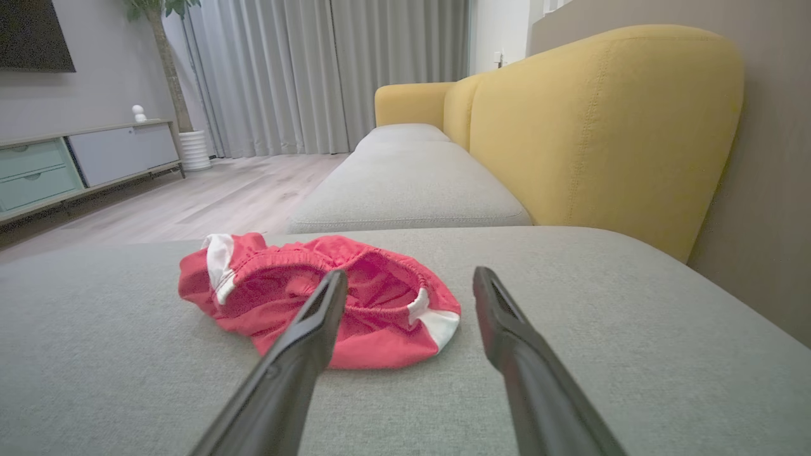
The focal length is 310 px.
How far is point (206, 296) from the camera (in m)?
0.271
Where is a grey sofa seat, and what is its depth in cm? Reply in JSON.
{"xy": [409, 182], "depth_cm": 79.0}
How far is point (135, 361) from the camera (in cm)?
24.8
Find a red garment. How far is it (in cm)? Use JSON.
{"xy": [249, 280], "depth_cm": 25.0}
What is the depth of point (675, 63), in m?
0.489
